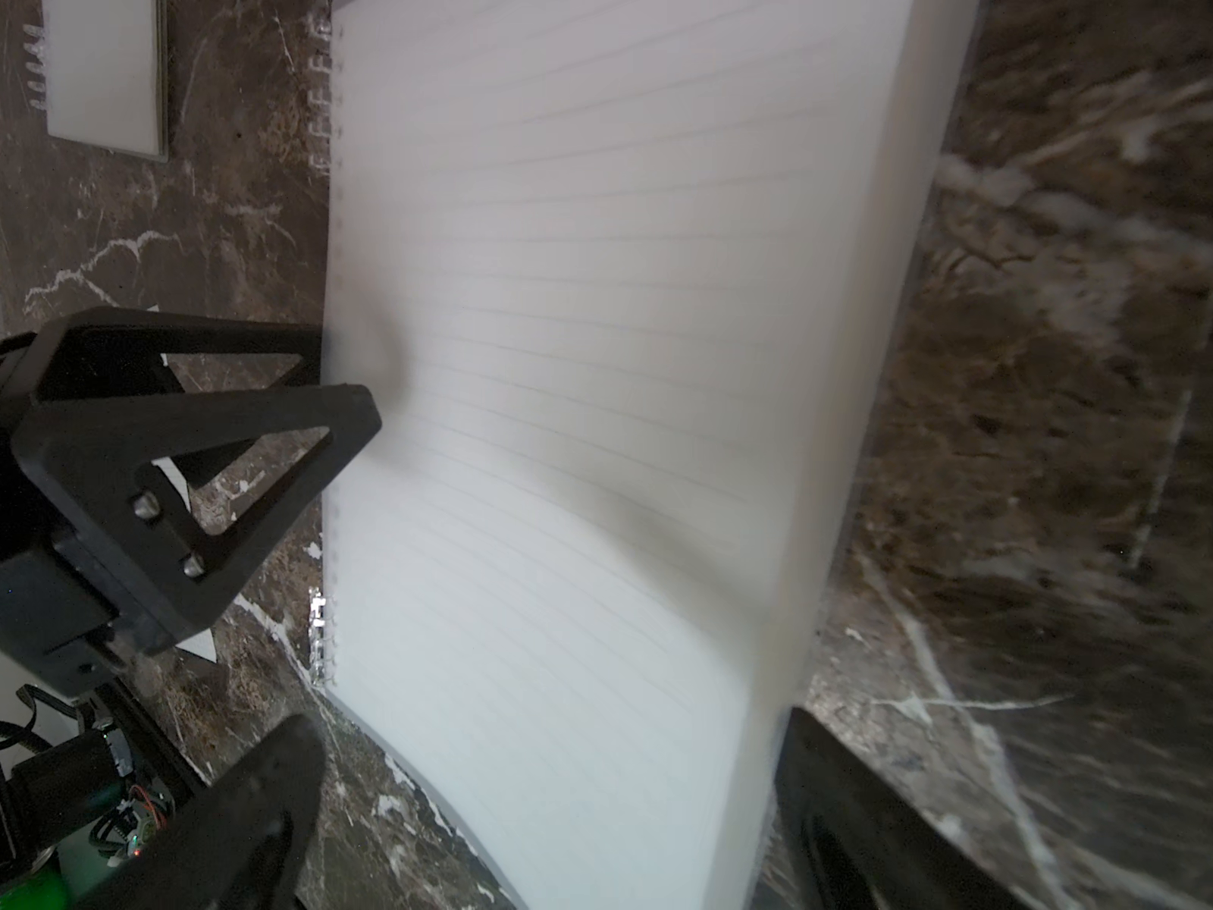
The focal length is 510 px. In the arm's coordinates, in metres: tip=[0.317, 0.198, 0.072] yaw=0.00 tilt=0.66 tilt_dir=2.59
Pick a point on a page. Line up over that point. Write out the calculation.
Page: pixel (606, 395)
Where the gripper would land: (657, 622)
Error right in the picture ≈ -0.016 m
Error up in the picture ≈ 0.058 m
Picture right, in the arm's axes = (cos(yaw), sin(yaw)) = (cos(0.00), sin(0.00)) = (1.000, 0.000)
Picture up, in the arm's axes = (-sin(yaw), cos(yaw)) = (0.000, 1.000)
Move = error right * picture right + error up * picture up = -0.016 * (1.000, 0.000) + 0.058 * (0.000, 1.000) = (-0.016, 0.058) m
New position = tip + move = (0.317, 0.198) + (-0.016, 0.058) = (0.301, 0.256) m
Distance to move = sqrt((-0.016)^2 + 0.058^2) = 0.060 m
Lined up to begin with (within 0.02 m)? 0.060 >= 0.02, so no
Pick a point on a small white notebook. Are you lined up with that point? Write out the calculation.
Small white notebook: pixel (106, 71)
Where the gripper would land: (657, 622)
Error right in the picture ≈ -0.322 m
Error up in the picture ≈ 0.216 m
Picture right, in the arm's axes = (cos(yaw), sin(yaw)) = (cos(0.00), sin(0.00)) = (1.000, 0.000)
Picture up, in the arm's axes = (-sin(yaw), cos(yaw)) = (0.000, 1.000)
Move = error right * picture right + error up * picture up = -0.322 * (1.000, 0.000) + 0.216 * (0.000, 1.000) = (-0.322, 0.216) m
New position = tip + move = (0.317, 0.198) + (-0.322, 0.216) = (-0.005, 0.414) m
Distance to move = sqrt((-0.322)^2 + 0.216^2) = 0.388 m
Lined up (within 0.02 m)? 0.388 >= 0.02, so no
